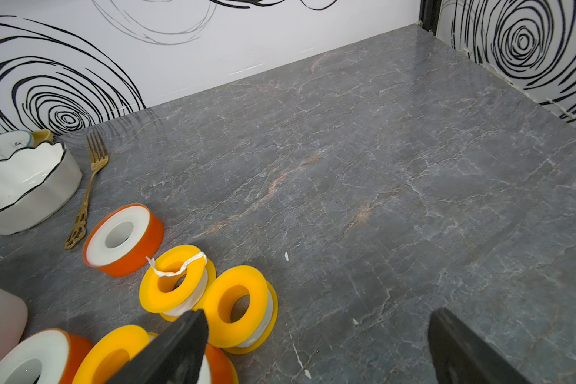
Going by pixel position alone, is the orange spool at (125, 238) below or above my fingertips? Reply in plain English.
In the photo, the orange spool at (125, 238) is above the fingertips.
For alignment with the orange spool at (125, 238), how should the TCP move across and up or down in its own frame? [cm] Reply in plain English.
The sideways and vertical offset from the gripper's axis to the orange spool at (125, 238) is 22.0 centimetres to the left and 9.4 centimetres down.
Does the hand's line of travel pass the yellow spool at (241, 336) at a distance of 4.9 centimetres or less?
No
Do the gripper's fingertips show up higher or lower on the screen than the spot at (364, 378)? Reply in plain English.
The gripper's fingertips are higher in the shot.
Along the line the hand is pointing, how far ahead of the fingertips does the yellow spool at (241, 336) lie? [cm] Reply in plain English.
In the pointing direction, the distance still to close between the jaws and the yellow spool at (241, 336) is 5.2 centimetres.
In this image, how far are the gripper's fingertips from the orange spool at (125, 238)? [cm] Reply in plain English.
The Euclidean distance from the gripper fingertips to the orange spool at (125, 238) is 28.8 centimetres.
